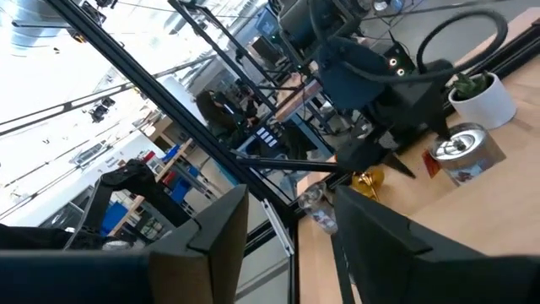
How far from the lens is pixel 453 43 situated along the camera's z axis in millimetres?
2718

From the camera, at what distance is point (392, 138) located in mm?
636

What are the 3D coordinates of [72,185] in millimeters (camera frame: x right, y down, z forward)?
(-3126, 560, 4340)

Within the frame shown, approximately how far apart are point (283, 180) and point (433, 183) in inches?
89.75

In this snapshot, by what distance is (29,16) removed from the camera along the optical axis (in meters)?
2.124

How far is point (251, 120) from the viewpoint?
2.168 metres

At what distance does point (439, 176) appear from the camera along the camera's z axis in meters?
0.490

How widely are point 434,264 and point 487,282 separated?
1.2cm

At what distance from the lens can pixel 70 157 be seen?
435.2 centimetres

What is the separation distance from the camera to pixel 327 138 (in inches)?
104.54

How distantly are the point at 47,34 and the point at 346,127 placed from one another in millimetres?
2821

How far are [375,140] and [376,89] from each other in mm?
82

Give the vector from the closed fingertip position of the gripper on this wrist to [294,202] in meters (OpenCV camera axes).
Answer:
(0.060, 0.126, 0.655)

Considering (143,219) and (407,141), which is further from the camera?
(143,219)

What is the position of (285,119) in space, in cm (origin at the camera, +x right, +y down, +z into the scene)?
(11.9, -21.8, 194.4)

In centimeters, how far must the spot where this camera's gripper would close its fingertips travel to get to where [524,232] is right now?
20.0

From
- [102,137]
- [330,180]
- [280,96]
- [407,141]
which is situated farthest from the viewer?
[102,137]

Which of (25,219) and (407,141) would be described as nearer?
(407,141)

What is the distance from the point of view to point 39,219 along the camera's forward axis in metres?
4.093

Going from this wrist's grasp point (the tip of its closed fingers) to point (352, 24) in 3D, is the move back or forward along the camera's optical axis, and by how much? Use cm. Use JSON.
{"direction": "forward", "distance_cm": 19.1}

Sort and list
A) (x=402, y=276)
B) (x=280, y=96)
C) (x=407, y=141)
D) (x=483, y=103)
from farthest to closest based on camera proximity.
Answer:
1. (x=280, y=96)
2. (x=407, y=141)
3. (x=483, y=103)
4. (x=402, y=276)

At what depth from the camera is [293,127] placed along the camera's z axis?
2113mm

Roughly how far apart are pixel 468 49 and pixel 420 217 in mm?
2897

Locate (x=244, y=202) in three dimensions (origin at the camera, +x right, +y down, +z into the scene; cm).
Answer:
(-0.8, 1.7, 8.9)

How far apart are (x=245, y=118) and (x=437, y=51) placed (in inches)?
86.92

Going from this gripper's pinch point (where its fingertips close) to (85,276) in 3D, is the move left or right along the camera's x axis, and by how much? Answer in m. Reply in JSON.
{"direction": "left", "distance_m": 0.033}

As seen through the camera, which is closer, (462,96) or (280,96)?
(462,96)
